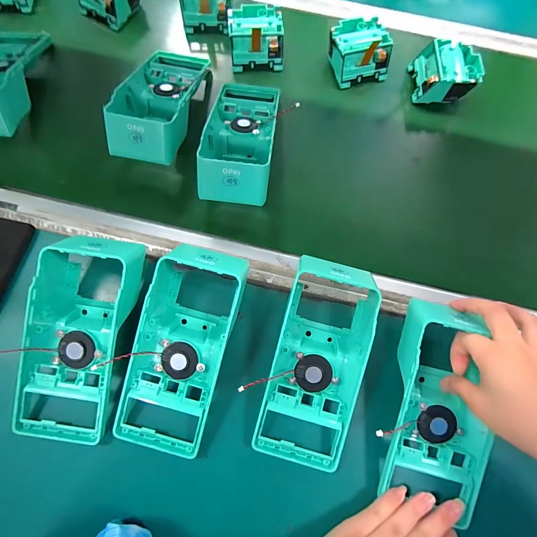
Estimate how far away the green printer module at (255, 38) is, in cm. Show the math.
Edge pixels: (253, 3), (253, 69)
Real size ≈ 9.4 cm
Size in pixels = 69 − 3 = 66 px
Focal length ≈ 300 px
Distance from the camera = focal length × real size / size in pixels = 300 × 9.4 / 66 = 42.7 cm
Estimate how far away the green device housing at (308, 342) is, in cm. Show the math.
Edge pixels: (345, 265), (294, 462)
Real size ≈ 18.9 cm
Size in pixels = √((345 − 294)² + (462 − 265)²) = 203 px
Distance from the camera = focal length × real size / size in pixels = 300 × 18.9 / 203 = 27.9 cm
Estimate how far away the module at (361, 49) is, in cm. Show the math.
Edge pixels: (347, 18), (346, 89)
Real size ≈ 10.1 cm
Size in pixels = √((347 − 346)² + (89 − 18)²) = 71 px
Distance from the camera = focal length × real size / size in pixels = 300 × 10.1 / 71 = 42.7 cm
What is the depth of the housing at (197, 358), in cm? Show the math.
Edge pixels: (208, 249), (150, 448)
Real size ≈ 19.3 cm
Size in pixels = √((208 − 150)² + (448 − 249)²) = 207 px
Distance from the camera = focal length × real size / size in pixels = 300 × 19.3 / 207 = 28.0 cm
